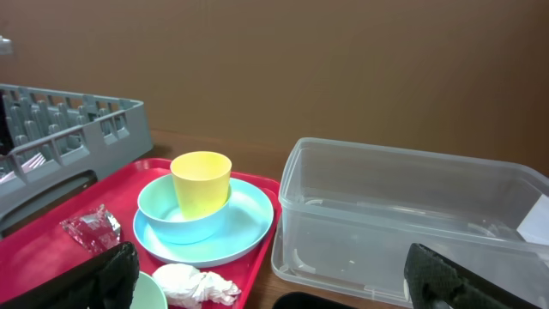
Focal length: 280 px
Q: Q: Based on the wrist camera image, which vertical direction must the end effector shift to point directly at the white napkin at pixel <191, 287>?
A: down
Q: Give me the fingertip distance to the light blue plate at pixel <207, 253>. Report lengths in inches. Just the number.
A: 10.5
Q: Tell me the along-axis distance from the gripper's tips to the white napkin at pixel <191, 287>. Report lengths in inches. Just the number.
A: 4.5
Q: Does the white napkin at pixel <191, 287> lie on the left-hand or right-hand side of the gripper?
A: left
